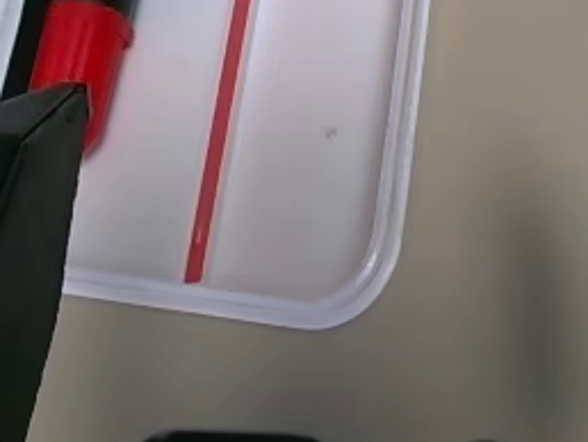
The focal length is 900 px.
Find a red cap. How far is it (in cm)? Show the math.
Pixel: (87, 37)
Opposite edges: (37, 57), (115, 83)
Span in the image = sqrt((115 - 37)^2 + (83 - 57)^2) = 82 px
Real span ≈ 1.7 cm
Distance from the camera = focal length * real span / span in the image = 900 * 1.7 / 82 = 18.7 cm
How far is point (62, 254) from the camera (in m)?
0.110
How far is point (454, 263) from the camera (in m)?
0.171
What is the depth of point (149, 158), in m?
0.189
